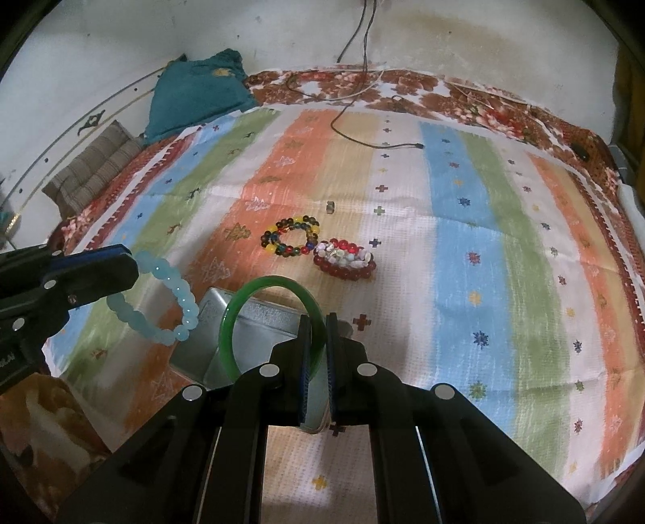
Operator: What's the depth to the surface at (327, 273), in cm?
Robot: 30.0cm.
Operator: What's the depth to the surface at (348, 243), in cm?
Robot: 32.5cm.
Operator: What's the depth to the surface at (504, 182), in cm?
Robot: 39.3cm.
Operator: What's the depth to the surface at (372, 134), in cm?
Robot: 50.1cm.
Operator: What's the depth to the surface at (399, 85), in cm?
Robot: 66.6cm.
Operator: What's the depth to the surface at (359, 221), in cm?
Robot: 34.6cm.
